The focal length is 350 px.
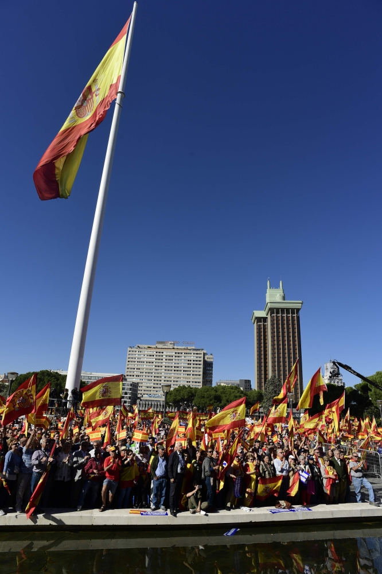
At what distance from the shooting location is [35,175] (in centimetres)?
1897

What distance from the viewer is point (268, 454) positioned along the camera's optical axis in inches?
500

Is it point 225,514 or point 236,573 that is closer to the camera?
point 236,573

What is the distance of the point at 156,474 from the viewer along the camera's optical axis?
30.2ft

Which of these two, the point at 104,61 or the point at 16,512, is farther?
the point at 104,61

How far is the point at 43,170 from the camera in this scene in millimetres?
19109

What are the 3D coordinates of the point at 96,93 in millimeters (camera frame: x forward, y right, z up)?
(22484, -6109, 12458)

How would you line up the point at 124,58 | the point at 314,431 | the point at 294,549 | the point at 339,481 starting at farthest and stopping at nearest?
1. the point at 124,58
2. the point at 314,431
3. the point at 339,481
4. the point at 294,549

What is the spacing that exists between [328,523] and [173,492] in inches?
168

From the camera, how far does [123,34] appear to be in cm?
2372

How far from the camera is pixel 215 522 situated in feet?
28.2

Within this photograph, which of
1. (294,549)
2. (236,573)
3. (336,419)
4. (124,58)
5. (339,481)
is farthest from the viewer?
(124,58)

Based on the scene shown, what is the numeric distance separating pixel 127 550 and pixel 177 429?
5309 millimetres

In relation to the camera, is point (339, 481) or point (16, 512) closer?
point (16, 512)

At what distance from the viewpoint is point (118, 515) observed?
8.23m

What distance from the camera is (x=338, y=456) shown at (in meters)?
10.8

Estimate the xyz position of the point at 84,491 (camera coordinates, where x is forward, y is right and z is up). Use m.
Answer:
(8.85, -2.70, -5.18)

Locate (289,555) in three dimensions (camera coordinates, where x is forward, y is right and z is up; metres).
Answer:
(7.20, 2.04, -5.53)

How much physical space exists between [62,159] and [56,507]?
56.0 ft

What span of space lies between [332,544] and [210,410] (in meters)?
25.0

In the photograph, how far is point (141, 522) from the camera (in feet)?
26.8

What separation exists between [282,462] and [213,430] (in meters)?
2.42

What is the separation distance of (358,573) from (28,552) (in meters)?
6.31
